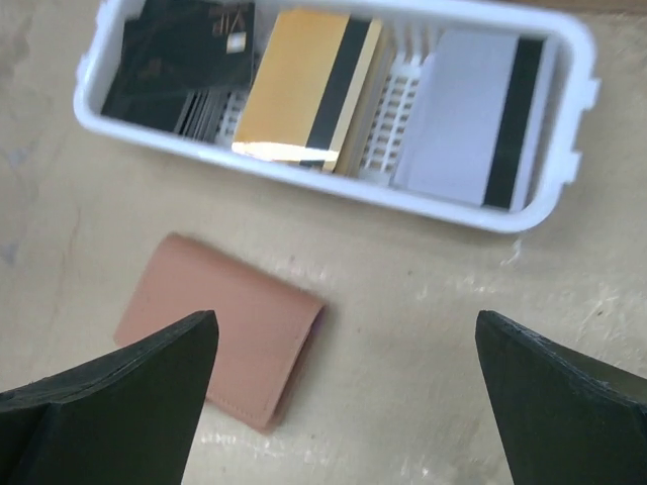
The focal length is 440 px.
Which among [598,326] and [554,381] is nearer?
[554,381]

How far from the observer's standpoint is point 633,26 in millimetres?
223

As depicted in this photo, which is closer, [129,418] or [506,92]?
[129,418]

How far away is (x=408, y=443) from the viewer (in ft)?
0.736

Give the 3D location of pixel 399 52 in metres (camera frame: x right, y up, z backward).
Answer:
(0.043, 0.107, -0.246)

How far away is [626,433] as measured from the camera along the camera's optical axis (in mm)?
65

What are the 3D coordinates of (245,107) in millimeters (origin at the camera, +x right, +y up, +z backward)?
(-42, 73, -242)

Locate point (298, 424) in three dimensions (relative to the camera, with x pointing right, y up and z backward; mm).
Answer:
(-13, -101, -242)

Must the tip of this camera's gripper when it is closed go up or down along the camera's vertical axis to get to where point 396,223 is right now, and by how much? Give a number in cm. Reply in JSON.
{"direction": "up", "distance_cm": 3.9}

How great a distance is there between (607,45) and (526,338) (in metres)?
0.202

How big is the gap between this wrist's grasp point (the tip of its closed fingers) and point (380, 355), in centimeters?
9.6

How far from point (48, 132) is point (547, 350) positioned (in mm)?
349

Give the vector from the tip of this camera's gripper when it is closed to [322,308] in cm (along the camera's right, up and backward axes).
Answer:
(-0.8, -0.8, -9.1)

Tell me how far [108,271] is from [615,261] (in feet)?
0.971

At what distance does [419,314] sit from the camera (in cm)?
23.3

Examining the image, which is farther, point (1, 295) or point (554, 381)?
point (1, 295)

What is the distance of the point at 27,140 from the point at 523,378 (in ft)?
1.179

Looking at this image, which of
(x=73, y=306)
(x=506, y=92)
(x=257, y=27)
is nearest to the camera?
(x=506, y=92)

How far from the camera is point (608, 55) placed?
22.5 cm

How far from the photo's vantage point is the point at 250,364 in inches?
9.24

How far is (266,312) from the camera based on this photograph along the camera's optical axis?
0.239m

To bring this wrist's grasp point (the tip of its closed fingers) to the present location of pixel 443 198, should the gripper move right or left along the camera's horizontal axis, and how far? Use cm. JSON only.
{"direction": "right", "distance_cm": 4.8}

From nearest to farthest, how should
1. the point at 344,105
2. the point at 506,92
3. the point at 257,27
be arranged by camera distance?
the point at 506,92
the point at 344,105
the point at 257,27

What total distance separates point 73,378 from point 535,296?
0.670 ft

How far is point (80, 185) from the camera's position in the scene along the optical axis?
308 mm

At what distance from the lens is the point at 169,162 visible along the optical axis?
291 millimetres

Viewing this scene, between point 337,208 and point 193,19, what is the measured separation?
139mm
